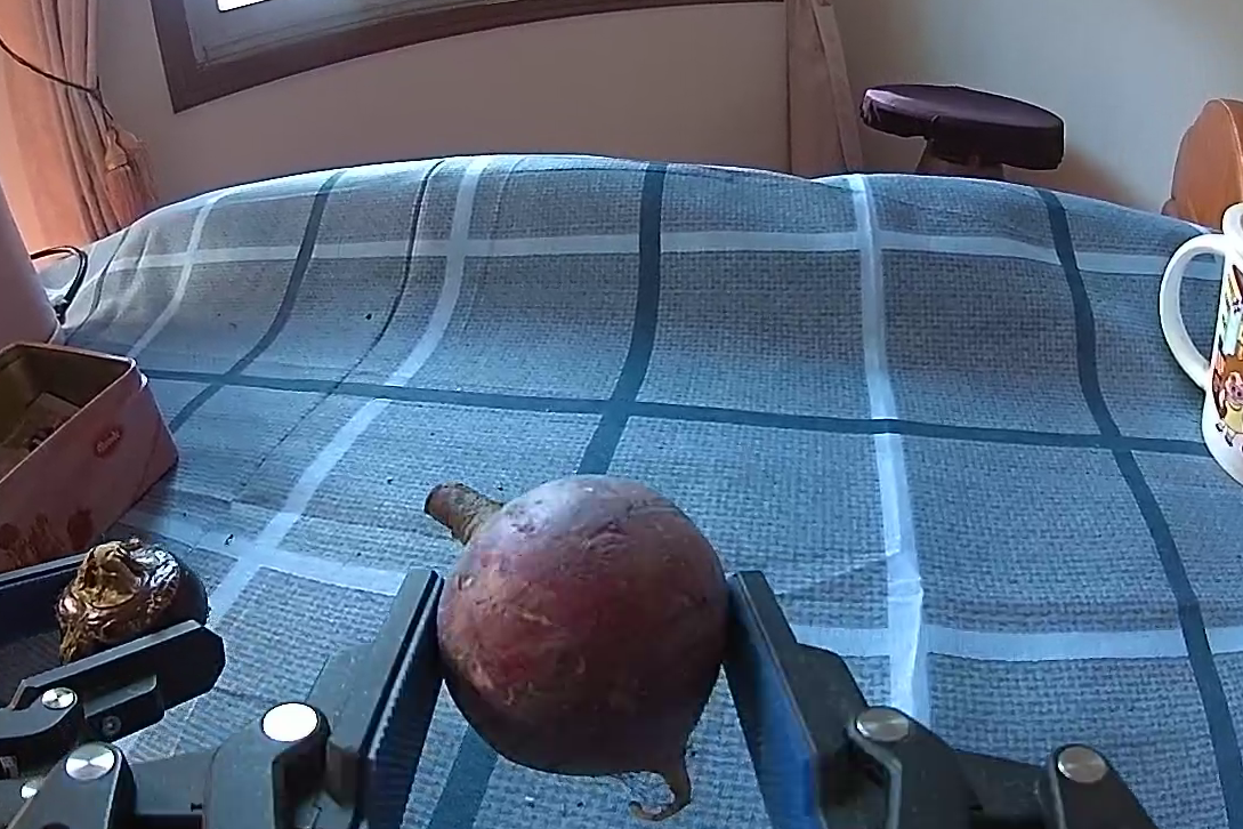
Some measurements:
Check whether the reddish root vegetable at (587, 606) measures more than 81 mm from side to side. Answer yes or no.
No
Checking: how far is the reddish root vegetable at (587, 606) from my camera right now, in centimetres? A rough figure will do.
That's 9 cm.
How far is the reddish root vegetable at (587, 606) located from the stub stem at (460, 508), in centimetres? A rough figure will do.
It's about 4 cm.
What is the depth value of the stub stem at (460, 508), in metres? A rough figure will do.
The camera is 0.13 m from the stub stem at (460, 508).
